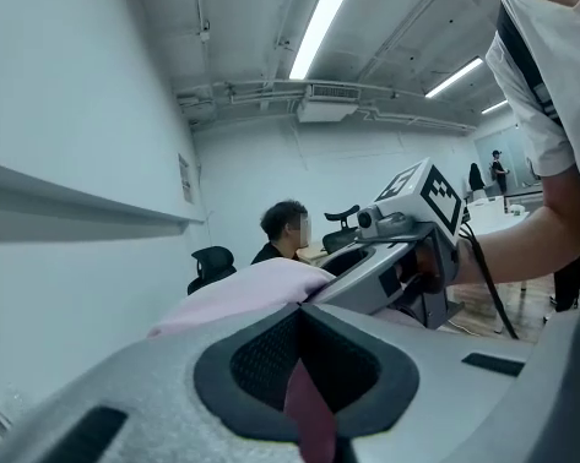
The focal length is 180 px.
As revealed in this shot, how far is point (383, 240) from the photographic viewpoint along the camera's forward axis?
0.159 metres

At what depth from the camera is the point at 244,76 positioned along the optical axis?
1975mm

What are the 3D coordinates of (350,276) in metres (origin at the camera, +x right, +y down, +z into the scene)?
(0.043, 0.033, 0.129)

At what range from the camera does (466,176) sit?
13.967 feet

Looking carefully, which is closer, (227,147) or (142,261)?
(142,261)

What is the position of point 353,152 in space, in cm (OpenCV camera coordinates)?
(122.6, -151.1, 323.3)

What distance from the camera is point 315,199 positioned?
305.2 centimetres

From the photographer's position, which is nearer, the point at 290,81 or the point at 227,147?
the point at 290,81

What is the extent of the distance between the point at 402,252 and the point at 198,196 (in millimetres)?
2681

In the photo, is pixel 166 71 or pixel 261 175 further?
pixel 261 175

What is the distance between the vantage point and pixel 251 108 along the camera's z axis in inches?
104.06

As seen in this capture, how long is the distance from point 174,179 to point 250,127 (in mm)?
1761

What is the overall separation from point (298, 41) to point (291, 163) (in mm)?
1800

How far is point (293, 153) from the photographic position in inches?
116.01

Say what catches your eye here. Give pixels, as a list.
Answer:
- pink strip (308, 404)

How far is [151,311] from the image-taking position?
0.996 metres

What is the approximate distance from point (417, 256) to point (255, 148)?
304.3cm

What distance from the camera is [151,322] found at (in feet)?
3.150
